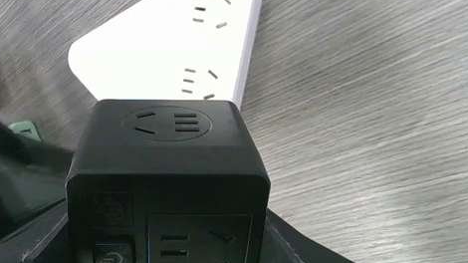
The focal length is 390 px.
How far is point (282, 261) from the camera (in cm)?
10.1
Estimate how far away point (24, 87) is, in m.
0.369
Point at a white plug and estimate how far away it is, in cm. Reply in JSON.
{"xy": [180, 46], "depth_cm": 23.1}
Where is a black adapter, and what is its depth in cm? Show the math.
Position in the image: (169, 185)
Edge pixels: (68, 208), (266, 208)
Apparent size = 266 - 68 = 198 px
Physical size ≈ 5.6 cm
Distance from the camera = focal length × physical size / apparent size = 390 × 5.6 / 198 = 11.0 cm
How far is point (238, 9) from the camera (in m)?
0.218
